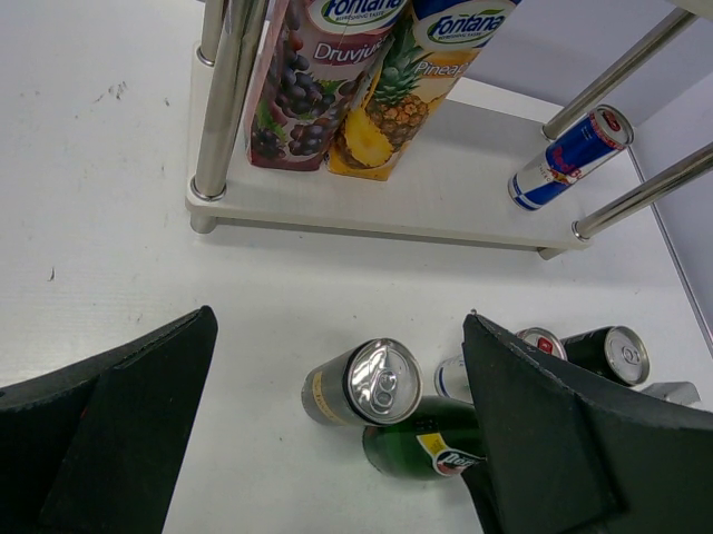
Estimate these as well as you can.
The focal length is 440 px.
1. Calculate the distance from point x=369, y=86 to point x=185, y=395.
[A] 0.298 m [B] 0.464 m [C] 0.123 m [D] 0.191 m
A
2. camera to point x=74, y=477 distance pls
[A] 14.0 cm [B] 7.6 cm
B
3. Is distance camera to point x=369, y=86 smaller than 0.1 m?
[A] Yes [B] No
B
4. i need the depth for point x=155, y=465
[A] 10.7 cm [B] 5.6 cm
A
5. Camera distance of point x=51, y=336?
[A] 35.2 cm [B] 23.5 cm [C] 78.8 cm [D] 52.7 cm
A
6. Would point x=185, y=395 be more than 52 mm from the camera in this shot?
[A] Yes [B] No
A
